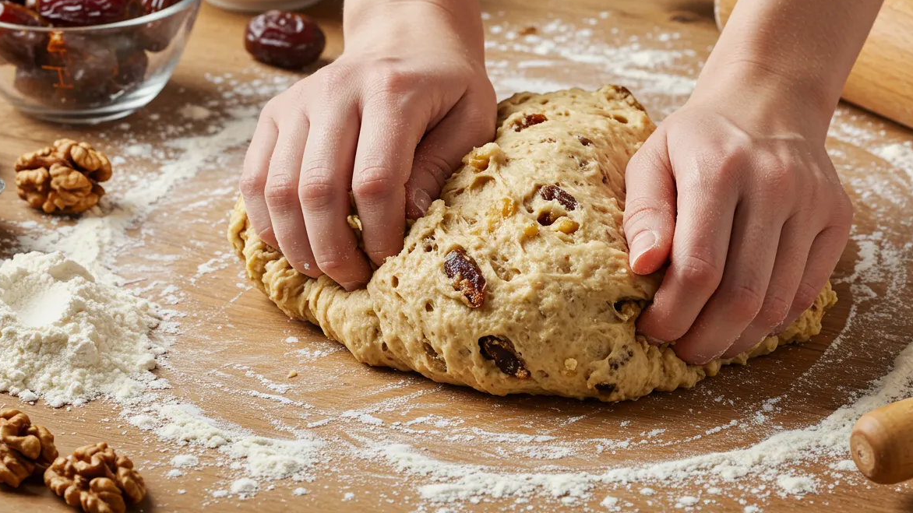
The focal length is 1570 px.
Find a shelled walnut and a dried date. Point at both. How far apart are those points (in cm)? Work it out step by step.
Shelled walnut: at (63, 177), depth ≈ 68.0 cm
Dried date: at (85, 0), depth ≈ 73.7 cm
Gap across the image ≈ 8.4 cm
Depth gap = 73.7 - 68.0 = 5.7 cm
Total distance = √(gap across the image² + depth gap²) = √(8.4² + 5.7²) = 10.2 cm
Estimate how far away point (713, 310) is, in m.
0.56
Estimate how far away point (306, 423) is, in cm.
57.0
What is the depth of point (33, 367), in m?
0.58
